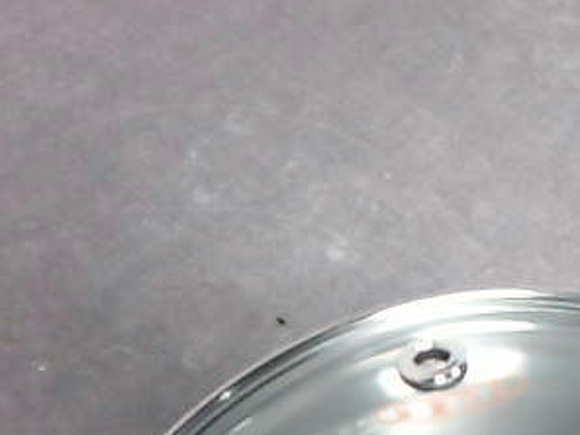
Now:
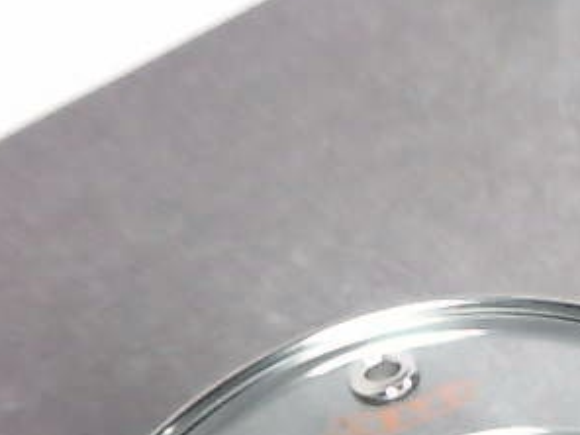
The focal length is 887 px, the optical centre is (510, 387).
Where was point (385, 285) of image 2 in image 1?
[338, 161]
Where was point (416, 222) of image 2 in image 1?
[378, 89]
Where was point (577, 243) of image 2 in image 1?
[570, 119]
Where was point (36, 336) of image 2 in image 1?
out of view
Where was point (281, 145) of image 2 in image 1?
out of view
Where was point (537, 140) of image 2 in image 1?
out of view
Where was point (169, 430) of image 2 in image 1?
moved
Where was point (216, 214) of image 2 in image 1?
[135, 73]
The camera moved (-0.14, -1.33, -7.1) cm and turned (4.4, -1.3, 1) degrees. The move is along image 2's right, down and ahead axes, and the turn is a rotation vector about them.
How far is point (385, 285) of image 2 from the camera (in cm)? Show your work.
In image 1: (338, 161)
Lens distortion: small
With the camera's turn undone = (338, 161) rotated by (-4.4, 1.3, -1) degrees = (358, 236)
Parallax in y = 236 - 285 = -49 px
Pixels from centre = 236 - 387 = -151 px
Depth = (focal length * move down - pixels from centre * move ahead) / parallax = (887 * (-1.33) - (-151) * (-7.1)) / (-49) = (-1179.71 - 1072.1) / (-49) = -2251.81 / (-49) = 46.0 cm
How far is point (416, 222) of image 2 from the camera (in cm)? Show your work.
In image 1: (378, 89)
Lens distortion: small
With the camera's turn undone = (378, 89) rotated by (-4.4, 1.3, -1) degrees = (397, 166)
Parallax in y = 166 - 222 = -56 px
Pixels from centre = 166 - 387 = -221 px
Depth = (focal length * move down - pixels from centre * move ahead) / parallax = (887 * (-1.33) - (-221) * (-7.1)) / (-56) = (-1179.71 - 1569.1) / (-56) = -2748.81 / (-56) = 49.1 cm
